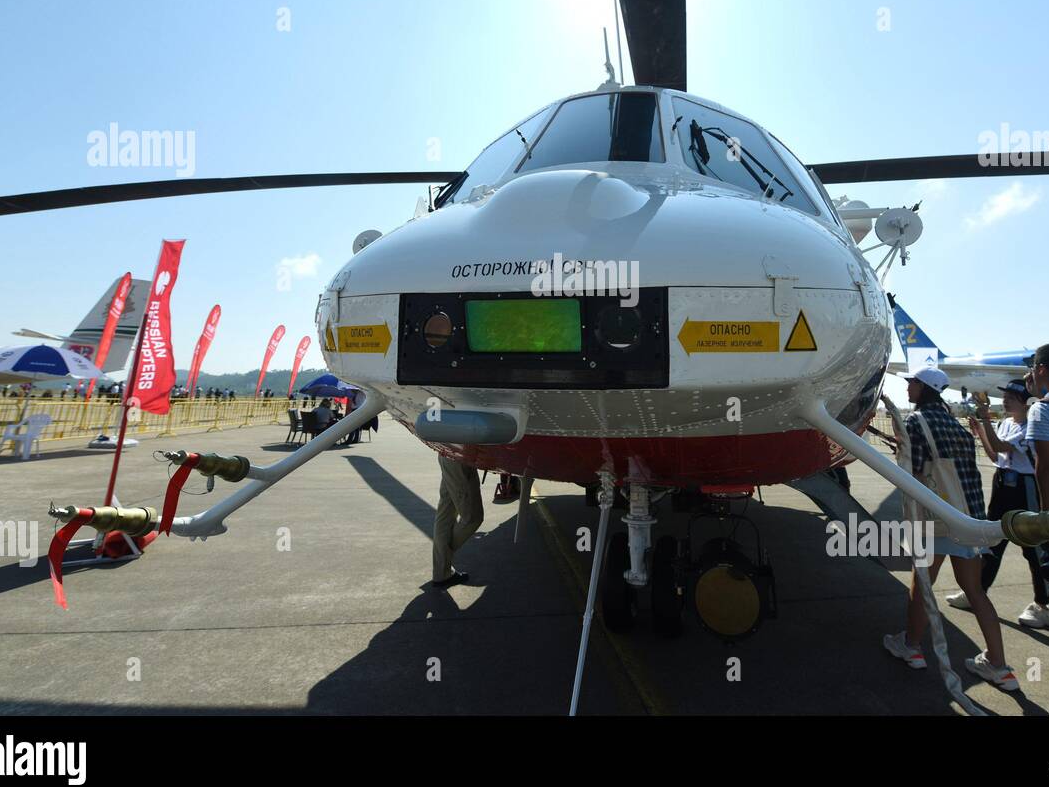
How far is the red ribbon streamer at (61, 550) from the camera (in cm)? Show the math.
Edges: (84, 508), (57, 605)
Real span: about 30.8 cm
Span in pixels = sqrt((84 - 57)^2 + (605 - 508)^2) = 101 px
Focal length: about 570 px
Distance from the camera = focal length * real span / span in pixels = 570 * 30.8 / 101 = 173.8 cm
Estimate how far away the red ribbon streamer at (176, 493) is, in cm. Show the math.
Edges: (190, 454), (160, 533)
Real span: about 28.6 cm
Span in pixels = sqrt((190 - 160)^2 + (533 - 454)^2) = 85 px
Distance from the camera = focal length * real span / span in pixels = 570 * 28.6 / 85 = 191.8 cm
